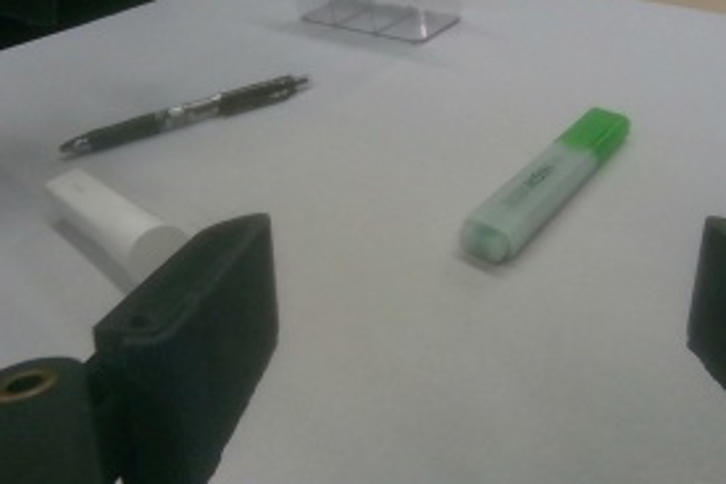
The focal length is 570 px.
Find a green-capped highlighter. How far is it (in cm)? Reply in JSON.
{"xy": [545, 182], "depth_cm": 25.0}
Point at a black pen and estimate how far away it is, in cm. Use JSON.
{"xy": [185, 114], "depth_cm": 34.5}
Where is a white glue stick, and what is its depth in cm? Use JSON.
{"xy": [114, 224], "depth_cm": 23.4}
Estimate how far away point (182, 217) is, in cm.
27.4
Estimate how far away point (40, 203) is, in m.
0.290
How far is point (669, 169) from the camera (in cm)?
27.7
